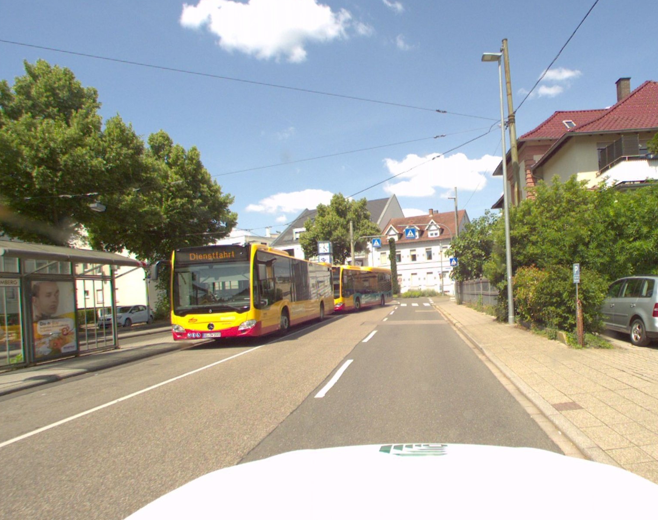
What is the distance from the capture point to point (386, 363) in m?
8.26

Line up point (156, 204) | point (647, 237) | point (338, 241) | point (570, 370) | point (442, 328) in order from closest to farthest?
point (570, 370) → point (647, 237) → point (442, 328) → point (156, 204) → point (338, 241)

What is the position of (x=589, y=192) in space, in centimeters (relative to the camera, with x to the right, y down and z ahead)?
(880, -231, 1294)

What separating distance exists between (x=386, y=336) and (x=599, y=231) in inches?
290

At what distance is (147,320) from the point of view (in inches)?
1128

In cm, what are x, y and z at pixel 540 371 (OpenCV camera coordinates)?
(351, 181, 633)

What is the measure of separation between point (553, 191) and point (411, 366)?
8.61 metres

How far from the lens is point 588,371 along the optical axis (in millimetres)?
5920

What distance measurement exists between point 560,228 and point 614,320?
3721mm

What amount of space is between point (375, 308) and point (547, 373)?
2449 centimetres

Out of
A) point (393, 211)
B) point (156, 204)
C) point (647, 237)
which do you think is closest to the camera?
point (647, 237)

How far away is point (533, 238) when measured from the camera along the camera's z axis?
12.5 meters

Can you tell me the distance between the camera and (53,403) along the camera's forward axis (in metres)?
7.10

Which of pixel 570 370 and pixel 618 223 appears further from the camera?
pixel 618 223

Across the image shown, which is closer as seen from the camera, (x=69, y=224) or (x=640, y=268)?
(x=640, y=268)

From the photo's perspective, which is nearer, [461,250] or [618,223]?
[618,223]

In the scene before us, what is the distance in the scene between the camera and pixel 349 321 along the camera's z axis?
790 inches

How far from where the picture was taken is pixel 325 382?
686cm

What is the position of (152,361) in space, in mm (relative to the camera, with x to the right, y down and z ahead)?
(-4168, 2483, 11157)

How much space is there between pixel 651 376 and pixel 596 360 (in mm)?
1479

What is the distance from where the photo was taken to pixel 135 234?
112 feet

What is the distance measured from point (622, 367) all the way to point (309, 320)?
13409 millimetres

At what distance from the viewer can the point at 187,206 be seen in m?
31.7
